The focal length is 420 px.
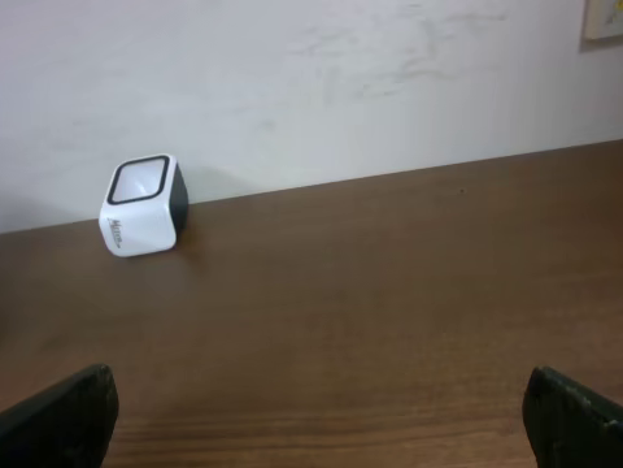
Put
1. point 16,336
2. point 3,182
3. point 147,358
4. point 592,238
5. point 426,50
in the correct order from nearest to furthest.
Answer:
point 147,358, point 592,238, point 16,336, point 426,50, point 3,182

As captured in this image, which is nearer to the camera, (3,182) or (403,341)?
(403,341)

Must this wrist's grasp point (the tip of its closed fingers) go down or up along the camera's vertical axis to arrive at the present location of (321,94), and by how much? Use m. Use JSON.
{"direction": "up", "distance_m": 0.224}

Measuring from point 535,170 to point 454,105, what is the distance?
5.37 inches

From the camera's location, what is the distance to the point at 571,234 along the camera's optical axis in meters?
0.409

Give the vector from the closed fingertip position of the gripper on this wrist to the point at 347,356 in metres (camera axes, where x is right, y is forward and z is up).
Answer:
(0.026, 0.231, -0.060)

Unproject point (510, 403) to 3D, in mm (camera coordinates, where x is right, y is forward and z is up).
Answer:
(128, 267, -109)

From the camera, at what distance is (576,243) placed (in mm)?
396

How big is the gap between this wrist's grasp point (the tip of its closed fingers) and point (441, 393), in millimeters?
220

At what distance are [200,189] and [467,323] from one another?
0.451 meters

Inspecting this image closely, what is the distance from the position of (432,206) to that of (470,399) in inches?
10.92

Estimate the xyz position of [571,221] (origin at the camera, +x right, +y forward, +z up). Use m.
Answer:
(0.270, 0.429, 0.013)

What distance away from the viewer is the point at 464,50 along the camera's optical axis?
53.4 cm

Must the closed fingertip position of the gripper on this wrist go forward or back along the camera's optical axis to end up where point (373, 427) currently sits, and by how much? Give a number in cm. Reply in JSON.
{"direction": "forward", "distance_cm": 17.6}

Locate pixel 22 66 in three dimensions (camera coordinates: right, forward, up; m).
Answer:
(-0.387, 0.565, 0.224)

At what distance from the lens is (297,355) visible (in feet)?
1.106

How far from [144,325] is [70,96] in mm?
370

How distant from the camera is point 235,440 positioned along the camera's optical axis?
281mm

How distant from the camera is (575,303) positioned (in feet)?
1.084

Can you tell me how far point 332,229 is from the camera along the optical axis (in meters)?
0.505

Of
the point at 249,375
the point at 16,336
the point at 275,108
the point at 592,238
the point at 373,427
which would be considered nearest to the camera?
the point at 373,427

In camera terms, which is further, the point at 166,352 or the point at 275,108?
the point at 275,108

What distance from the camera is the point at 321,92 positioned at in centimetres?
57.0

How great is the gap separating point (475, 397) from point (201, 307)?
0.260m

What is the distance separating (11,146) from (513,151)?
0.732 m

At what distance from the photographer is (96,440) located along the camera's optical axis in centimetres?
8.8
